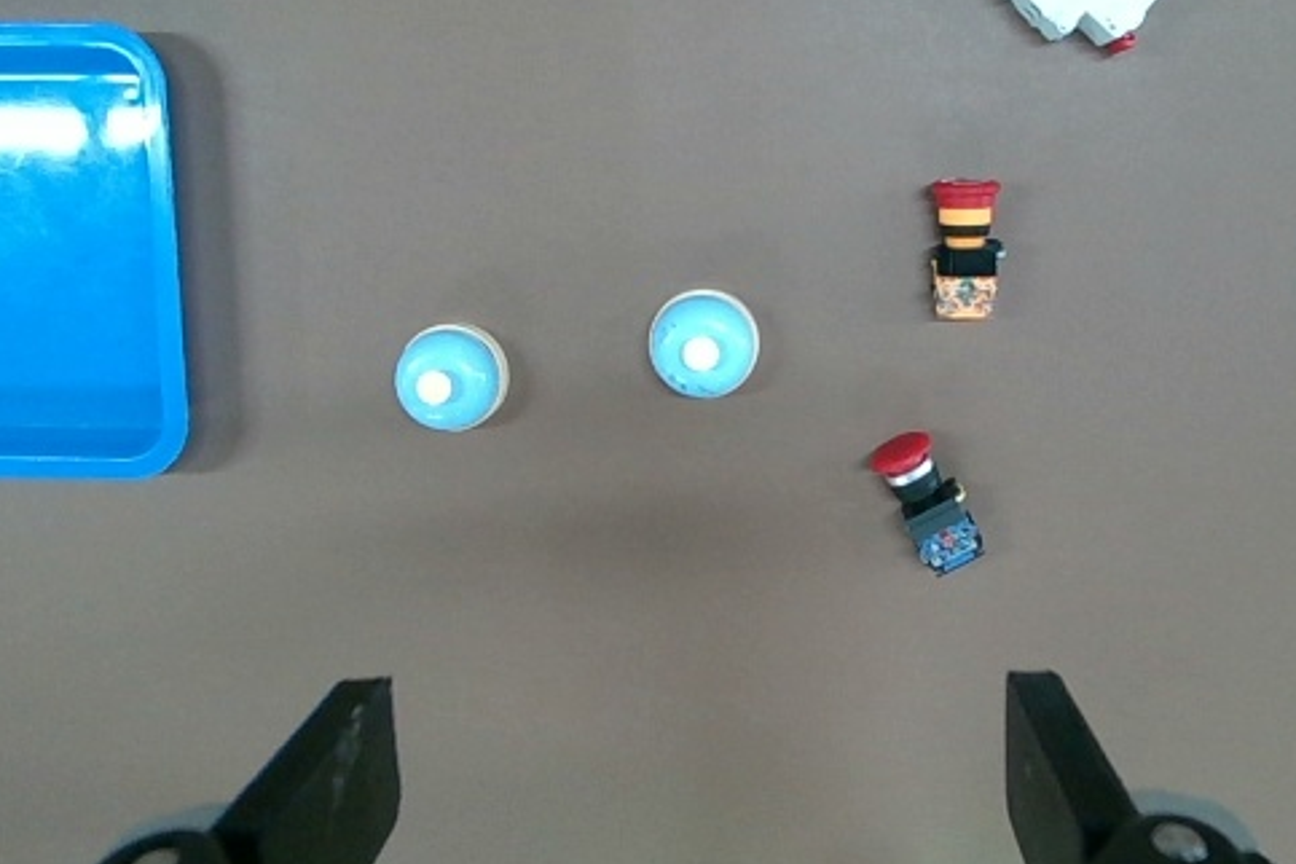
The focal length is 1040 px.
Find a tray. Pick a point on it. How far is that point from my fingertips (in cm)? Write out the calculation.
Where the fingertips would meet: at (699, 693), depth ≈ 16.4 cm
Tray: at (44, 304), depth ≈ 62.8 cm
Ahead = object depth - fingertip depth = 62.8 - 16.4 = 46.4 cm
Right of the fingertips ≈ -43.1 cm
Down from the fingertips ≈ -6.6 cm
Straight-line distance = sqrt(ahead^2 + right^2 + down^2) = sqrt(46.4^2 + (-43.1)^2 + (-6.6)^2) = 63.7 cm
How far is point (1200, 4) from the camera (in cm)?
58.1
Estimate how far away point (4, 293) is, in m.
0.628
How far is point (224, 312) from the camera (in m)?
0.628
